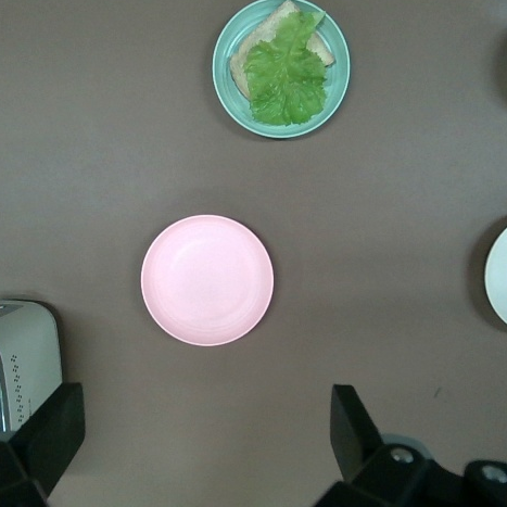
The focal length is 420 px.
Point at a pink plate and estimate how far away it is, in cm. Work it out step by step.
Position in the image: (206, 280)
Endpoints: (140, 280), (274, 280)
Apparent span = 274 − 140 = 134 px
True span ≈ 20.3 cm
Distance = focal length × true span / apparent span = 420 × 20.3 / 134 = 63.6 cm
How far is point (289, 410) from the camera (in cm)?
68.1
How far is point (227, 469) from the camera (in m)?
0.692
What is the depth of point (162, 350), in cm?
67.3
